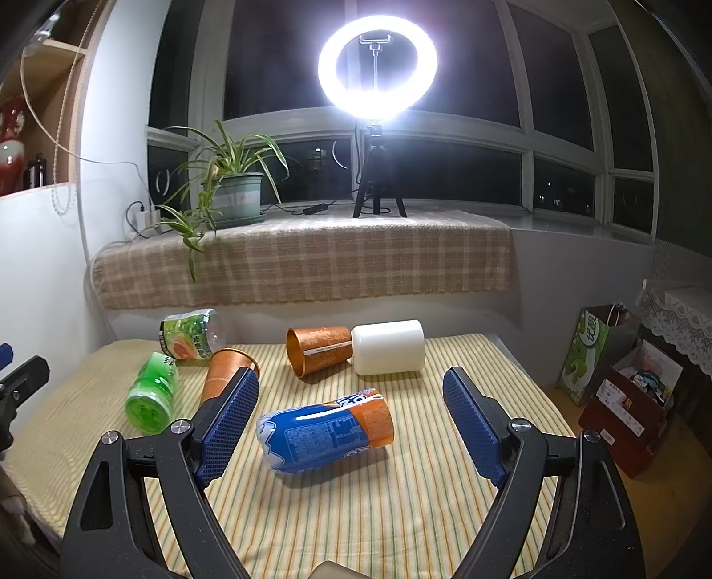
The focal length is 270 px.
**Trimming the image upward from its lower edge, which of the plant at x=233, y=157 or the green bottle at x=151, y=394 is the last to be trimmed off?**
the plant

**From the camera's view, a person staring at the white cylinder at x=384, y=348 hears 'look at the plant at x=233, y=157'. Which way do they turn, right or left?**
left

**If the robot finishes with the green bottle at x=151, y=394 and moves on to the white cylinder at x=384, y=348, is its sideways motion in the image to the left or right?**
right

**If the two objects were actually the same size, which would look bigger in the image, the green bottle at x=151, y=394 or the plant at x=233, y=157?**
the green bottle

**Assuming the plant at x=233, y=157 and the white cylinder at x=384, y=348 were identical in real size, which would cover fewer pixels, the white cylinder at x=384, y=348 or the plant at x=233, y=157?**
the plant

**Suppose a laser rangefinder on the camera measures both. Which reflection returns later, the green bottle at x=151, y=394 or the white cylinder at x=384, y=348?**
the white cylinder

